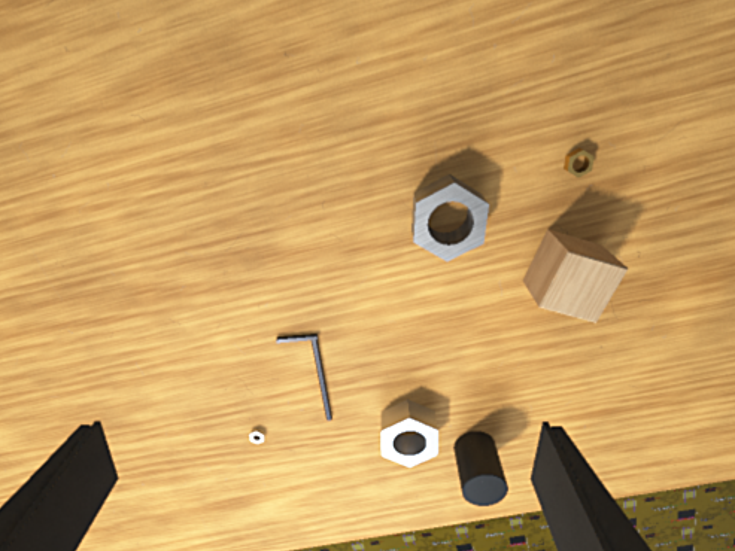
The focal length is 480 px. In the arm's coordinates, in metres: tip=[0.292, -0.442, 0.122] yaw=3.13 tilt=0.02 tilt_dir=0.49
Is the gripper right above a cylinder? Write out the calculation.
Cylinder: at (480, 469)
Spot straight below the gripper: (356, 209)
Error right in the image ≈ 0.083 m
Error up in the image ≈ -0.166 m
Image right, in the arm's axes = (cos(yaw), sin(yaw)) = (cos(3.13), sin(3.13)) = (-1.000, 0.012)
Image up, in the arm's axes = (-sin(yaw), cos(yaw)) = (-0.012, -1.000)
Move = error right · image right + error up · image up = 0.083 · (-1.000, 0.012) + (-0.166) · (-0.012, -1.000) = (-0.081, 0.167) m
New position = tip + move = (0.292, -0.442) + (-0.081, 0.167) = (0.211, -0.275) m
Distance to move = √((-0.081)² + 0.167²) = 0.186 m
Lined up (within 0.02 m)? 0.186 ≥ 0.02, so no
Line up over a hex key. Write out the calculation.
Hex key: at (318, 365)
Spot straight below the gripper: (356, 209)
Error right in the image ≈ -0.027 m
Error up in the image ≈ -0.107 m
Image right, in the arm's axes = (cos(yaw), sin(yaw)) = (cos(3.13), sin(3.13)) = (-1.000, 0.012)
Image up, in the arm's axes = (-sin(yaw), cos(yaw)) = (-0.012, -1.000)
Move = error right · image right + error up · image up = -0.027 · (-1.000, 0.012) + (-0.107) · (-0.012, -1.000) = (0.028, 0.107) m
New position = tip + move = (0.292, -0.442) + (0.028, 0.107) = (0.320, -0.335) m
Distance to move = √(0.028² + 0.107²) = 0.111 m
Already lined up (within 0.02 m)? 0.111 ≥ 0.02, so no
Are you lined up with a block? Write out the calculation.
Block: at (573, 276)
Spot straight below the gripper: (356, 209)
Error right in the image ≈ 0.116 m
Error up in the image ≈ -0.025 m
Image right, in the arm's axes = (cos(yaw), sin(yaw)) = (cos(3.13), sin(3.13)) = (-1.000, 0.012)
Image up, in the arm's axes = (-sin(yaw), cos(yaw)) = (-0.012, -1.000)
Move = error right · image right + error up · image up = 0.116 · (-1.000, 0.012) + (-0.025) · (-0.012, -1.000) = (-0.116, 0.026) m
New position = tip + move = (0.292, -0.442) + (-0.116, 0.026) = (0.176, -0.416) m
Distance to move = √((-0.116)² + 0.026²) = 0.119 m
Lined up (within 0.02 m)? 0.119 ≥ 0.02, so no
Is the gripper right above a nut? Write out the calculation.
Nut: at (459, 236)
Spot straight below the gripper: (356, 209)
Error right in the image ≈ 0.059 m
Error up in the image ≈ -0.011 m
Image right, in the arm's axes = (cos(yaw), sin(yaw)) = (cos(3.13), sin(3.13)) = (-1.000, 0.012)
Image up, in the arm's axes = (-sin(yaw), cos(yaw)) = (-0.012, -1.000)
Move = error right · image right + error up · image up = 0.059 · (-1.000, 0.012) + (-0.011) · (-0.012, -1.000) = (-0.059, 0.012) m
New position = tip + move = (0.292, -0.442) + (-0.059, 0.012) = (0.233, -0.430) m
Distance to move = √((-0.059)² + 0.012²) = 0.060 m
Lined up (within 0.02 m)? 0.060 ≥ 0.02, so no
